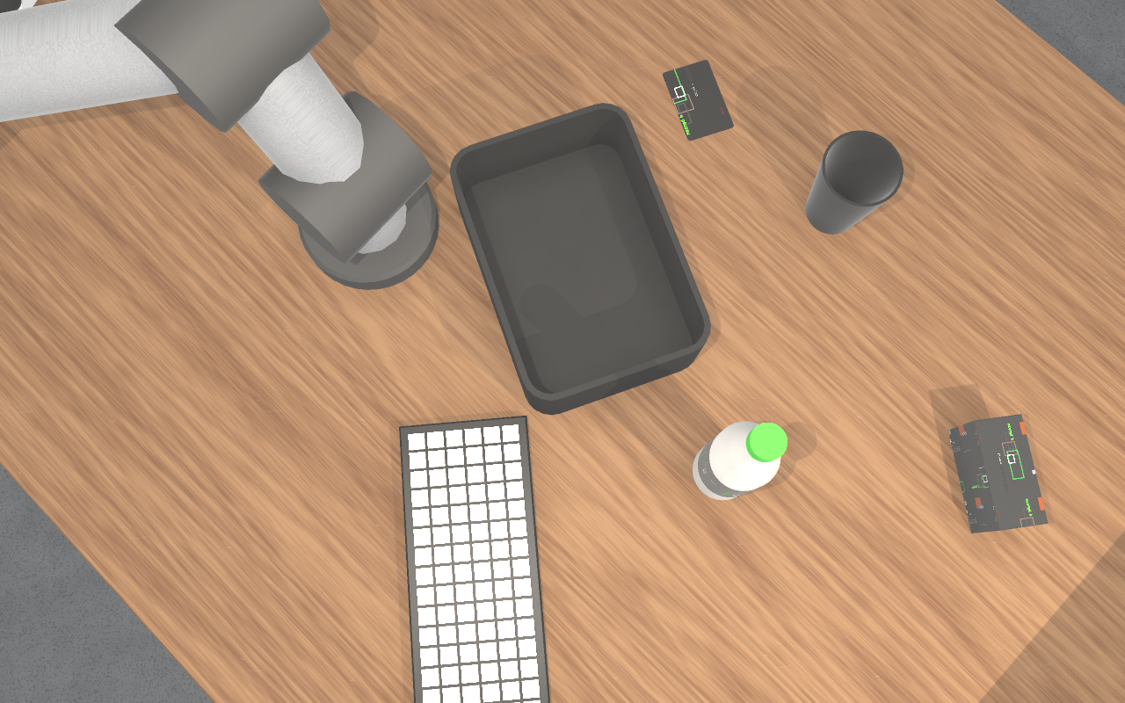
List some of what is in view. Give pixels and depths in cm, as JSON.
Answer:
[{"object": "cup", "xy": [855, 178], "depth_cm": 105.4}, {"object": "box", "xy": [997, 474], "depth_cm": 95.6}]

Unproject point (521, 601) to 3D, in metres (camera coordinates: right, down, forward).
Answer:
(-0.040, 0.243, 0.976)

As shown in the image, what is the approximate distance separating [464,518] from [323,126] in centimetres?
39.8

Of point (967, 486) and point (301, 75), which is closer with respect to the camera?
point (301, 75)

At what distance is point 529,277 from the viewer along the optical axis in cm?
106.2

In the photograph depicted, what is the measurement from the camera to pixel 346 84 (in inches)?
43.79

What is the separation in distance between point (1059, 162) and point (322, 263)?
31.53 inches

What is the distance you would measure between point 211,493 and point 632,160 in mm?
547

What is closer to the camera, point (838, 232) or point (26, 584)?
point (838, 232)

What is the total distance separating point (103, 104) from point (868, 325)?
0.758m

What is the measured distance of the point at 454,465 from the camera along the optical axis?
1007 millimetres

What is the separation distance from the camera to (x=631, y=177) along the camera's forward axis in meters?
1.069

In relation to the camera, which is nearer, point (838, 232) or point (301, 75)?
point (301, 75)

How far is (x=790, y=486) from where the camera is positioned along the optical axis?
3.342ft

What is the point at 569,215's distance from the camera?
3.534 ft

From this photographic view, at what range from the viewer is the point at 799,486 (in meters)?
1.019

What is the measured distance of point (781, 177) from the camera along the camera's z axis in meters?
1.091

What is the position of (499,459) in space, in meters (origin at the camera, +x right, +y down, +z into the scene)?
(-0.063, 0.108, 1.006)
